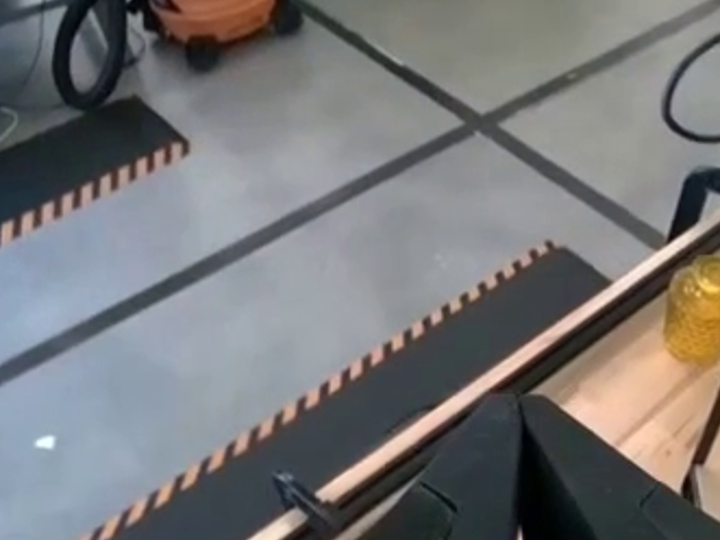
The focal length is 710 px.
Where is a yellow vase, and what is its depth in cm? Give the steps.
Pixel: (708, 297)
Edges: (701, 363), (710, 254)
Size in the image = √((710 - 701)² + (363 - 254)²) = 109 px
Real size ≈ 10.9 cm
Depth = focal length · real size / size in the image = 710 · 10.9 / 109 = 71.0 cm
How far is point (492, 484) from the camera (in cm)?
7.4
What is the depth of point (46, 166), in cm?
238.6
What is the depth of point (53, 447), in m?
1.657
